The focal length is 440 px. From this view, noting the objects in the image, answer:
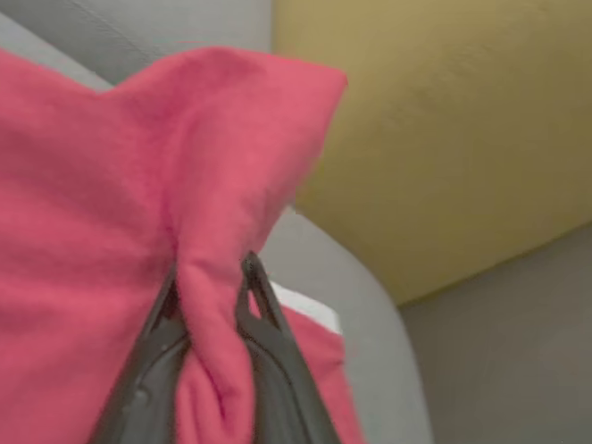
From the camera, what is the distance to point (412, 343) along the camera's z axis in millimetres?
622

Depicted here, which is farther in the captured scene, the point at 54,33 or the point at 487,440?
the point at 487,440

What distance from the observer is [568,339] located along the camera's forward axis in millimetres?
510

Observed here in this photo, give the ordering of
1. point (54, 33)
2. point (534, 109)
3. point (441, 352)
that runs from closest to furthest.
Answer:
point (54, 33)
point (534, 109)
point (441, 352)

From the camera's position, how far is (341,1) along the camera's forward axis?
0.536 m

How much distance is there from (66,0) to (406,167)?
14.83 inches

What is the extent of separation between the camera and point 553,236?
0.564m

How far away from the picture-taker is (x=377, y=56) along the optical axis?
441 millimetres

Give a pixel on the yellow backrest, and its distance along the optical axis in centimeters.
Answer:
[487, 77], 42.1 centimeters

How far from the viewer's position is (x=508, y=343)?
54.6 cm

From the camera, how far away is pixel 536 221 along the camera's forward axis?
0.546 m

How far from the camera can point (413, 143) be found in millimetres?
461

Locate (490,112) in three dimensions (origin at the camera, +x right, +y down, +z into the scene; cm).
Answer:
(17.4, -10.0, 44.1)

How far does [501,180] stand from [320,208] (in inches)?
7.25

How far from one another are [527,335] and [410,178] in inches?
8.85

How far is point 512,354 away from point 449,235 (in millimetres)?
147

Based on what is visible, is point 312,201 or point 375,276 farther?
point 375,276

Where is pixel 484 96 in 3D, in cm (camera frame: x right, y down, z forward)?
(16.5, -11.2, 43.2)
